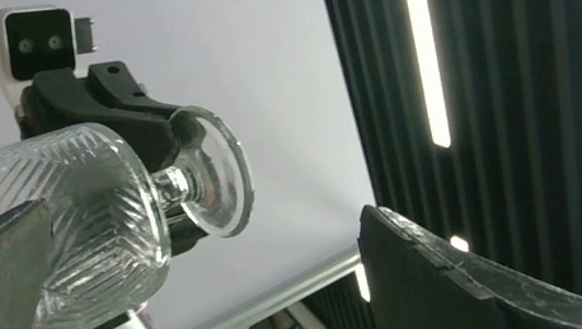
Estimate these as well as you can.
So how far away from us is point x=271, y=155 in this picture?
A. 493 millimetres
B. 943 millimetres
C. 258 millimetres
B. 943 millimetres
the depth at point x=566, y=177?
A. 3873 millimetres
B. 2098 millimetres
B. 2098 millimetres
I'd like the distance from the camera to point x=564, y=287.
A. 1301 millimetres
B. 732 millimetres
C. 4111 millimetres
D. 2313 millimetres
D. 2313 millimetres
Give me the depth of point x=14, y=245.
A. 76 millimetres
B. 264 millimetres
C. 174 millimetres
D. 115 millimetres
D. 115 millimetres
Let me know whether point x=365, y=254 is farther from the camera than 77 millimetres.
A. No
B. Yes
B. Yes
If I drew a straight line from point x=566, y=177 to point x=564, y=287, how long would it be?
A. 160 millimetres
B. 281 millimetres
C. 491 millimetres
C. 491 millimetres
Point x=200, y=300 is how far from the camera?
A. 258 millimetres
B. 955 millimetres
C. 496 millimetres
B. 955 millimetres
